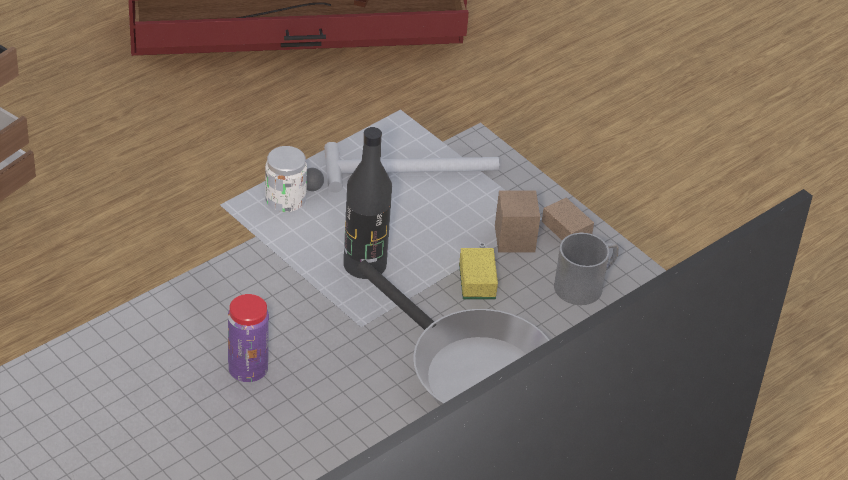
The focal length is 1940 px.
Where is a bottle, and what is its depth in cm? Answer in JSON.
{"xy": [368, 209], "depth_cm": 325.1}
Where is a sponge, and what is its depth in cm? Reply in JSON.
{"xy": [478, 274], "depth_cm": 333.2}
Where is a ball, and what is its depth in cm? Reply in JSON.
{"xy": [314, 179], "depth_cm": 348.9}
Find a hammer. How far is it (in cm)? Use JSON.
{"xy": [402, 165], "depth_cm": 355.3}
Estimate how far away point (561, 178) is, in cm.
478.2
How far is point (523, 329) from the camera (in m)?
3.256
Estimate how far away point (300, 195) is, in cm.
345.5
